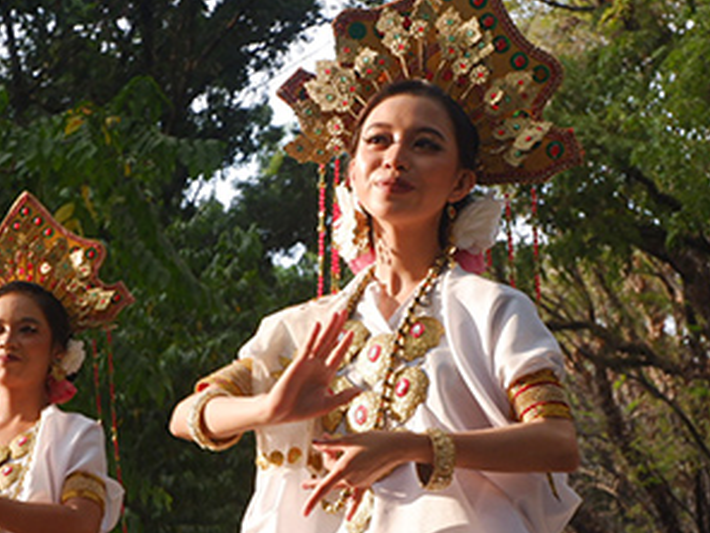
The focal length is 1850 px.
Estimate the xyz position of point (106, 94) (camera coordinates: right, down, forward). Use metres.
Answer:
(-2.50, -1.72, 18.95)

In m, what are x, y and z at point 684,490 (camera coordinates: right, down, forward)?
(3.70, 2.52, 20.58)

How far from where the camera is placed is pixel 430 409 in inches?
120

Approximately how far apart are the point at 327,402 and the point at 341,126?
0.77 m

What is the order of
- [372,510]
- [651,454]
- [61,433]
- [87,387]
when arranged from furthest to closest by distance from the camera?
[651,454] > [87,387] > [61,433] > [372,510]

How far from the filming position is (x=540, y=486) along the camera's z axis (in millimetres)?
3040

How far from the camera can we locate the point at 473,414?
10.0ft

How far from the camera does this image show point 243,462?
18618 millimetres

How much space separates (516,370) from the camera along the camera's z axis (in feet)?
9.81

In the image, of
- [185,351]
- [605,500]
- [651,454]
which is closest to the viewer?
[185,351]

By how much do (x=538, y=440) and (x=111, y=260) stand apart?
626 centimetres

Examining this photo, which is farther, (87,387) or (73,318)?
(87,387)

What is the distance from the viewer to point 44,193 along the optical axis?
28.2 feet

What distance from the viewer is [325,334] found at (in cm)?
283

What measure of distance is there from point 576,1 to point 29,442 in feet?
44.4

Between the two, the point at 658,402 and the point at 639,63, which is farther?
the point at 658,402

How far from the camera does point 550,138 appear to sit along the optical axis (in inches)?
136

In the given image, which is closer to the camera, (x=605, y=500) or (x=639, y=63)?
(x=639, y=63)

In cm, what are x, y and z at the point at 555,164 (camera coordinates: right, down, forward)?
(37, -19, 344)

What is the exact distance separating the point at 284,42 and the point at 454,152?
17598 millimetres

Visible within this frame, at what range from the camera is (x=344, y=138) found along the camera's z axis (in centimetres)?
345

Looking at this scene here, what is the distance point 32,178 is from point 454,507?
19.7ft

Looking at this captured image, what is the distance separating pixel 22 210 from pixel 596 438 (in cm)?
1422
